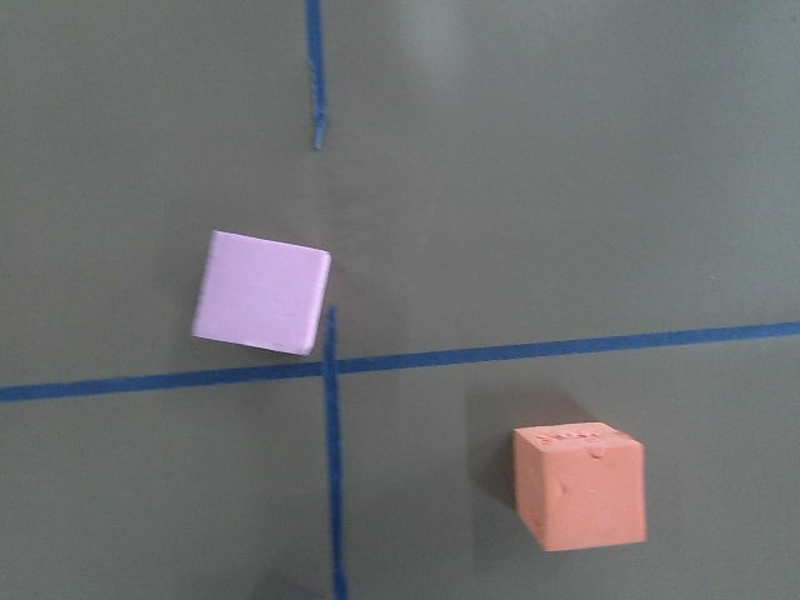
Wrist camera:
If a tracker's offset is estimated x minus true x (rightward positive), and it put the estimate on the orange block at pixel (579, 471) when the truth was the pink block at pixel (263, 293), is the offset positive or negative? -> positive
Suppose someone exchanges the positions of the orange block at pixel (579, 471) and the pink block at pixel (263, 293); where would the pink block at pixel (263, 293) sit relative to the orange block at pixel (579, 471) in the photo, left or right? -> right
